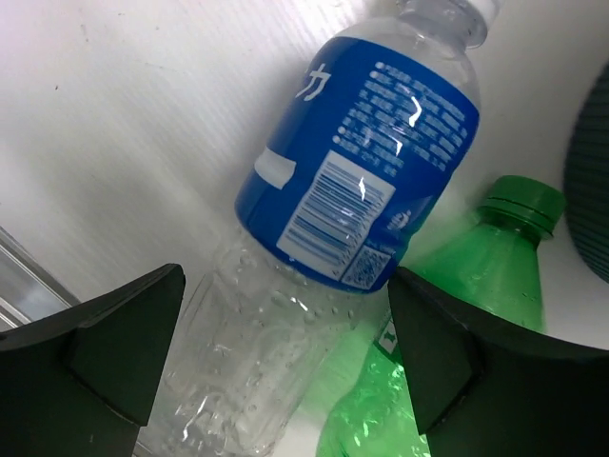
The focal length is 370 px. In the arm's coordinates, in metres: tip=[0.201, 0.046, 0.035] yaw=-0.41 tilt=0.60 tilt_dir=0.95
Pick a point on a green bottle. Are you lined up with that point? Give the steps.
Green bottle: at (487, 267)
Spot straight below the gripper: (278, 250)
Error right in the picture ≈ 0.083 m
Error up in the picture ≈ 0.001 m
Picture right, in the arm's axes = (cos(yaw), sin(yaw)) = (cos(-0.41), sin(-0.41)) = (0.917, -0.399)
Picture up, in the arm's axes = (-sin(yaw), cos(yaw)) = (0.399, 0.917)
Move = error right * picture right + error up * picture up = 0.083 * (0.917, -0.399) + 0.001 * (0.399, 0.917) = (0.077, -0.032) m
Goal = tip + move = (0.201, 0.046) + (0.077, -0.032) = (0.278, 0.014) m
Distance to move = sqrt(0.077^2 + (-0.032)^2) = 0.083 m
Lined up (within 0.02 m)? 0.083 >= 0.02, so no
